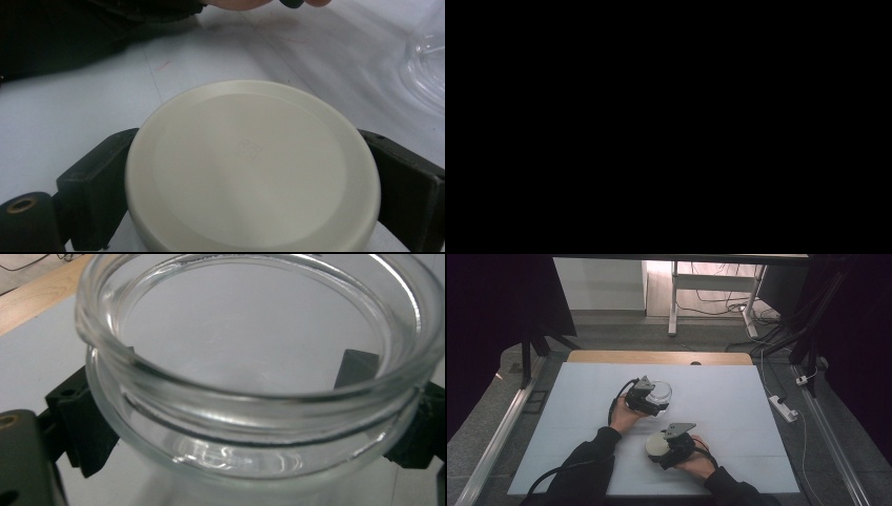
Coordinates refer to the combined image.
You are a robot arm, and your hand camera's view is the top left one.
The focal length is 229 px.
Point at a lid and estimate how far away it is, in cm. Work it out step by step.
Location: (252, 162)
Edge pixels: (126, 165), (375, 165)
Span in the image = 375 − 126 = 249 px
Physical span ≈ 7.4 cm
Distance = focal length × physical span / span in the image = 229 × 7.4 / 249 = 6.8 cm
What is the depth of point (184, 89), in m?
0.154
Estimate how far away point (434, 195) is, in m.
0.059
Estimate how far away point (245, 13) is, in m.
0.206
